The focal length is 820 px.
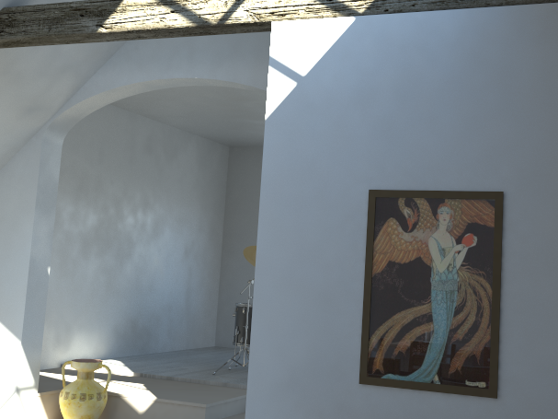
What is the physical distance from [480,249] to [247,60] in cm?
286

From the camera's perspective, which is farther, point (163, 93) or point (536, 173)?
point (163, 93)

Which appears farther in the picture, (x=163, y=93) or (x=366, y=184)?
(x=163, y=93)

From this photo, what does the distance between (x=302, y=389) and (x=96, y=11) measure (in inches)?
110

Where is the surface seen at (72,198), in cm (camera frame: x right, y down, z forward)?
(-225, -13, 908)

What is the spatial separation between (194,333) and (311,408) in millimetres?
7156

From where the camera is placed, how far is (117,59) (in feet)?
22.6

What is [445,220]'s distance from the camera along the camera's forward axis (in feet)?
14.1

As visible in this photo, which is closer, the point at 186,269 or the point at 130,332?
the point at 130,332

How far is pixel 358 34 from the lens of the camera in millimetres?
4609

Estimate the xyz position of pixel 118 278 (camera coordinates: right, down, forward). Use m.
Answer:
(-1.90, 0.81, 9.88)

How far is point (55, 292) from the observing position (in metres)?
8.88

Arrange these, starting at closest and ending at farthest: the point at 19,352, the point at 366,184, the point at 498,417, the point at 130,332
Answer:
the point at 498,417 → the point at 366,184 → the point at 19,352 → the point at 130,332

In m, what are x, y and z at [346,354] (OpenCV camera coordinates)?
(0.37, 0.79, 4.45)

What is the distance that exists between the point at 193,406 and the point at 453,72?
3.99m

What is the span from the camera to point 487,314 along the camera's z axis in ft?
13.6

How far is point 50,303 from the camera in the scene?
8.81 m

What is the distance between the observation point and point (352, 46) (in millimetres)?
4615

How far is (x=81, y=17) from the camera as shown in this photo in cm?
547

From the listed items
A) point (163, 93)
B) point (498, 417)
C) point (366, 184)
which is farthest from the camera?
point (163, 93)

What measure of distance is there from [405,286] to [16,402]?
4031mm

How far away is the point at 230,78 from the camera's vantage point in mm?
6403

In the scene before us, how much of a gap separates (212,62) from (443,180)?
2.78 meters
